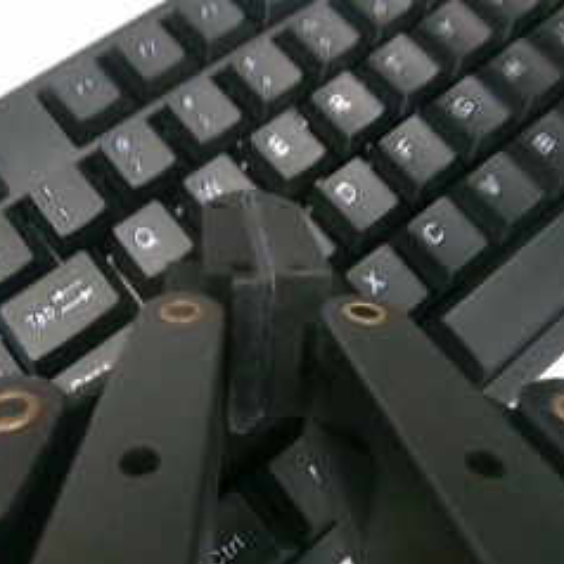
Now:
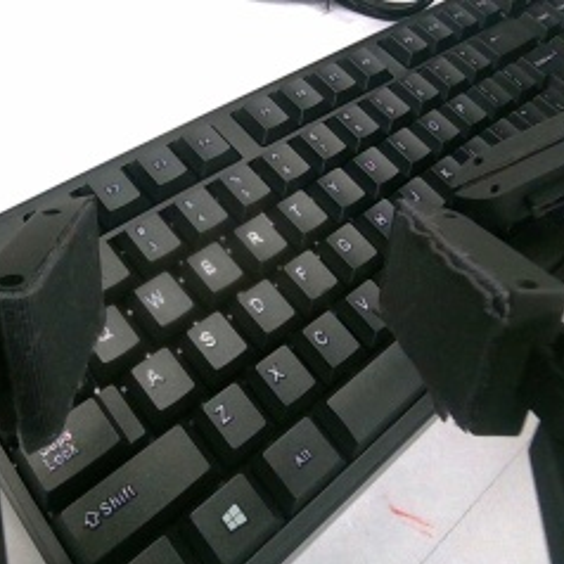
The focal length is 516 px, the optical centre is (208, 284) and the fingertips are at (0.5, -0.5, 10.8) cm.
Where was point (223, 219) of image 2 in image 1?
[296, 82]
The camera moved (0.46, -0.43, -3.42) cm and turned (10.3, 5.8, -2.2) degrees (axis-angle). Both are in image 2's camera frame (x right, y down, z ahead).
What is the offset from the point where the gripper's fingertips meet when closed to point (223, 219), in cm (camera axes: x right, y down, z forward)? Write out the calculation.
Match in image 1: (296, 82)
Lens distortion: small
Without the rotation = (296, 82) rotated by (-10.3, -5.8, 2.2) degrees = (245, 187)
Disparity in y = 187 − 219 = -32 px
Pixels from centre = 187 − 284 = -97 px
Depth = (focal length × move down − pixels from centre × move ahead) ÷ disparity = (516 × (-0.43) − (-97) × (-3.42)) ÷ (-32) = (-221.88 − 331.74) ÷ (-32) = -553.62 ÷ (-32) = 17.3 cm
Right of the camera = (x − centre x) × depth ÷ focal length = (223 − 208) × 17.3 ÷ 516 = 0.5 cm
Down from the camera = (y − centre y) × depth ÷ focal length = (219 − 284) × 17.3 ÷ 516 = -2.2 cm
From the fingertips = (right, down, depth) − fingertips = (0.5, -2.2, 17.3) − (0.5, -0.5, 10.8) = (0.0, -1.7, 6.5) cm
Is that point where the fingertips would close? no
